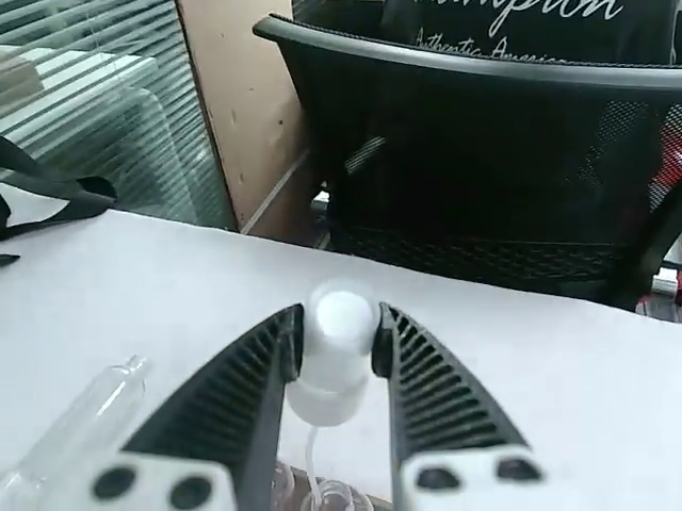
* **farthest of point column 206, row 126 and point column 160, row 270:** Point column 206, row 126
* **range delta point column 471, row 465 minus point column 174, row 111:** -90.8 cm
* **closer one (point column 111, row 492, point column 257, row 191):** Point column 111, row 492
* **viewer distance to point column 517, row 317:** 47.0 cm
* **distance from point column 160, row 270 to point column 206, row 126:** 62.7 cm
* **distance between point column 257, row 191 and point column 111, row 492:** 125.9 cm
